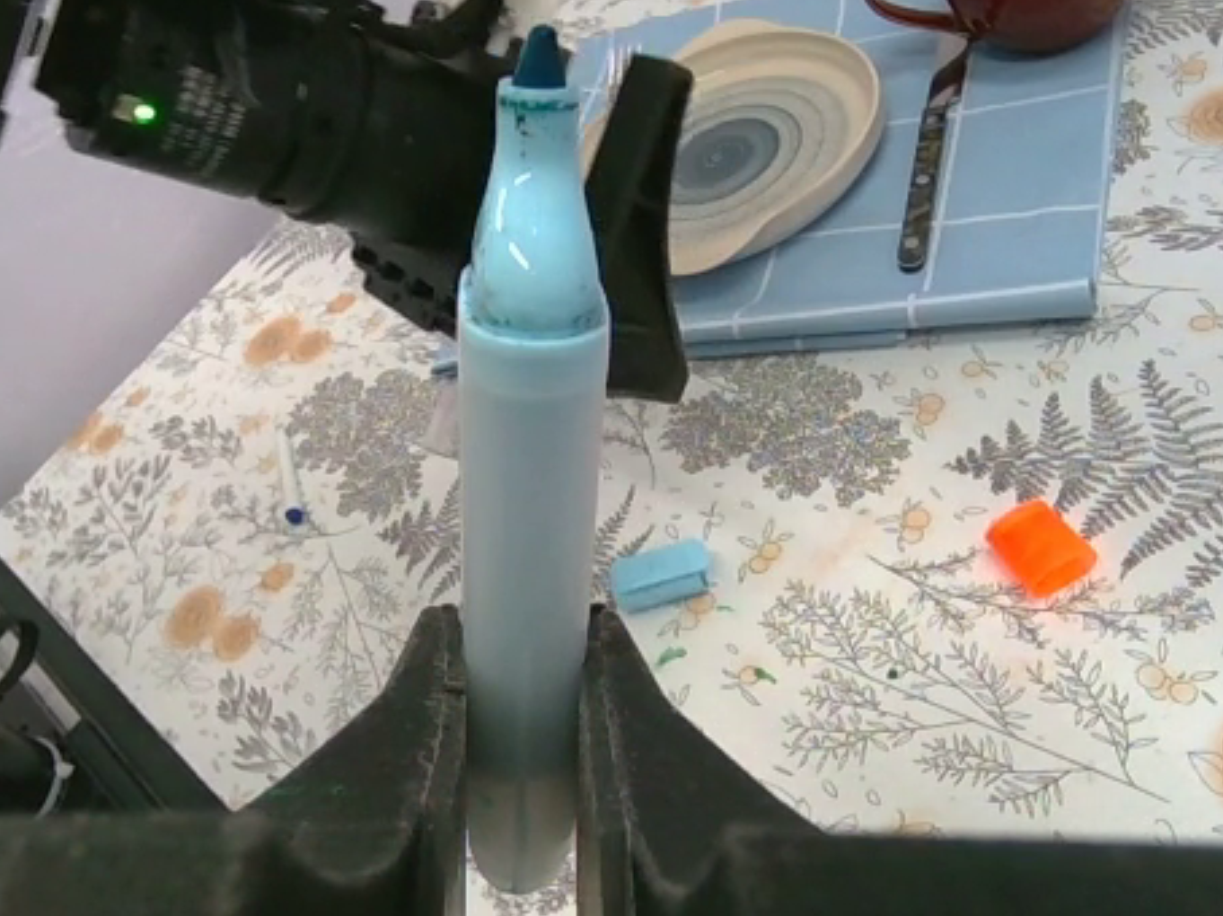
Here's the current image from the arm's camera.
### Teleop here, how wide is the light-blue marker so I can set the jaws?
About 1.4 cm across.

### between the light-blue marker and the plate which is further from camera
I think the plate.

